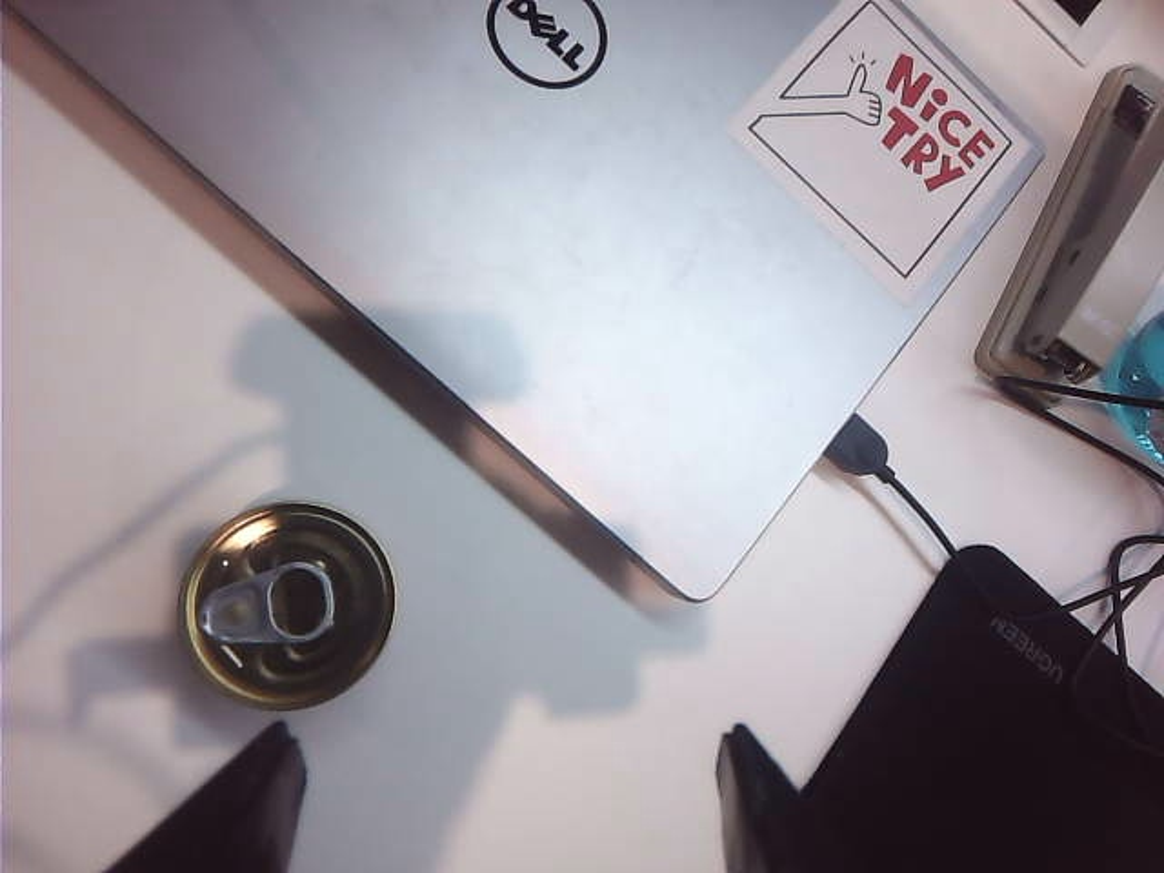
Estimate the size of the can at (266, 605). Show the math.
Real size ≈ 5.3 cm
Edges: (180, 605), (393, 605)
Size in the image = 393 − 180 = 213 px
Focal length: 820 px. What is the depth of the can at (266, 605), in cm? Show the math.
Depth = focal length × real size ÷ size in the image = 820 × 5.3 ÷ 213 = 20.4 cm
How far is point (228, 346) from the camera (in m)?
0.26
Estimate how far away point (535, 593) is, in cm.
26.9
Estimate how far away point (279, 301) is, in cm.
26.3
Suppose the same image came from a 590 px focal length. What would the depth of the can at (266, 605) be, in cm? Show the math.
Depth = focal length × real size ÷ size in the image = 590 × 5.3 ÷ 213 = 14.7 cm
